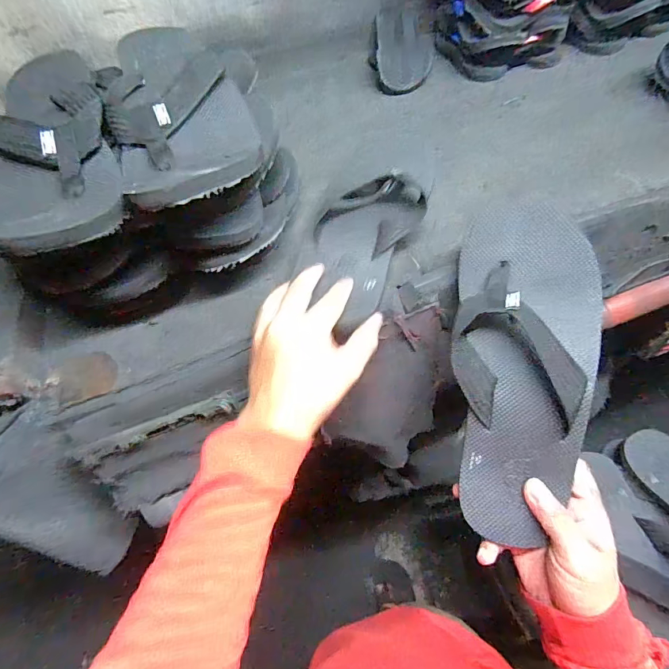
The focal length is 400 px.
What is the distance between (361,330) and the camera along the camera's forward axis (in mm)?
344

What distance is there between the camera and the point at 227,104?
1.123 ft

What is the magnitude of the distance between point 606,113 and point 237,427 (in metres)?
0.63

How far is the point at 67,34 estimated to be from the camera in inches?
22.61

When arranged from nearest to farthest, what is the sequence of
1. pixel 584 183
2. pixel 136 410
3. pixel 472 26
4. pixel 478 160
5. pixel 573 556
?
1. pixel 573 556
2. pixel 136 410
3. pixel 584 183
4. pixel 478 160
5. pixel 472 26

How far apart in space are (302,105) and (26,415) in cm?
53.6

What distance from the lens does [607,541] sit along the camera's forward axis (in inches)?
12.11

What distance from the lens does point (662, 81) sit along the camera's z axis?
54.7 centimetres

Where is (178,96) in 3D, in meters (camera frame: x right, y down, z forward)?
(-0.131, -0.200, 0.339)

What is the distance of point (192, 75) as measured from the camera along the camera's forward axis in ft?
1.14

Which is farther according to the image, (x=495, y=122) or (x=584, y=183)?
(x=495, y=122)

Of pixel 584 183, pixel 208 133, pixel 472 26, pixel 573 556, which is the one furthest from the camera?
pixel 472 26

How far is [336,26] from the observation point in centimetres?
68.2

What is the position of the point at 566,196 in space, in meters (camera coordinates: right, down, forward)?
(0.259, -0.153, 0.449)

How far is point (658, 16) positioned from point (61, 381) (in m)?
0.96

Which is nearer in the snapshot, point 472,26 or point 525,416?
point 525,416

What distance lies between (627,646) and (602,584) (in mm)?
43

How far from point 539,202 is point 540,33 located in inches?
13.18

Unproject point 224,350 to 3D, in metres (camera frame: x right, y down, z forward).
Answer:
(-0.108, 0.015, 0.395)

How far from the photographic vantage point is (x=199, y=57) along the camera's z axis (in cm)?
35.4

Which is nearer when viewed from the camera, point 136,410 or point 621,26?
point 136,410

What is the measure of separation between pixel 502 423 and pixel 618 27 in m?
0.70

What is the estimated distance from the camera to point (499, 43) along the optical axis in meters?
0.58
